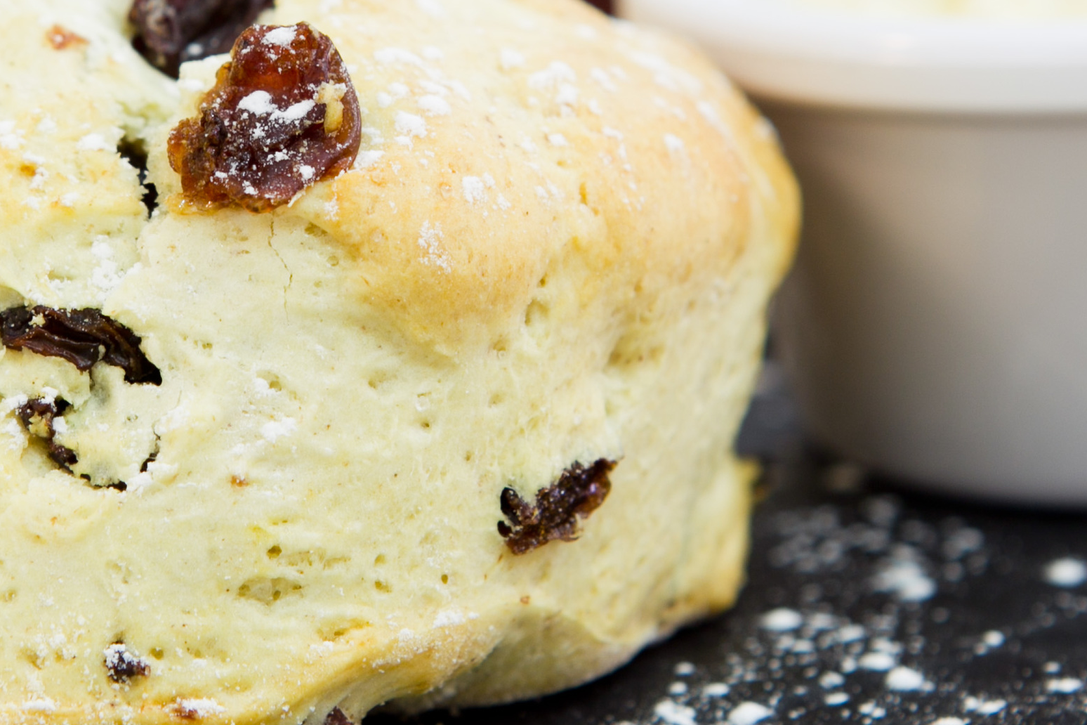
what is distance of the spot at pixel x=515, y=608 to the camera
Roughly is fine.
0.22 m.

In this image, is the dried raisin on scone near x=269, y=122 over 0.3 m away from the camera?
No.

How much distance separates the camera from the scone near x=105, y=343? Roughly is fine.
0.21 m.

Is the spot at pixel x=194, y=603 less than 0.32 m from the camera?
Yes.

